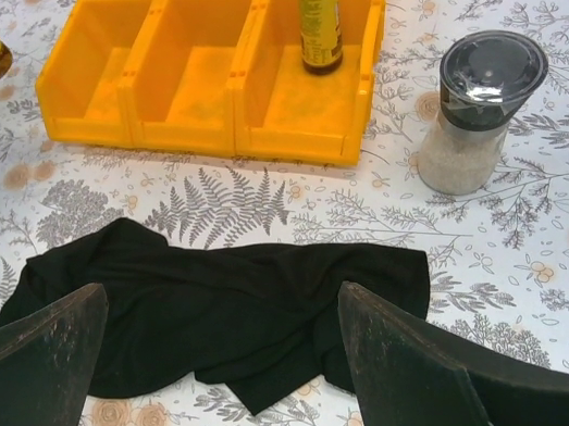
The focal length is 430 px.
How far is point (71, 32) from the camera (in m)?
0.509
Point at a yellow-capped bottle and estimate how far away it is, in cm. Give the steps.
Location: (320, 23)
Edges: (300, 23), (339, 20)
Apparent span = sqrt((339 - 300)**2 + (23 - 20)**2) = 39 px
True span ~ 3.8 cm
Distance = focal length * true span / apparent span = 430 * 3.8 / 39 = 41.9 cm
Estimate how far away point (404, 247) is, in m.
0.380
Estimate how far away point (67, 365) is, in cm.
11.4
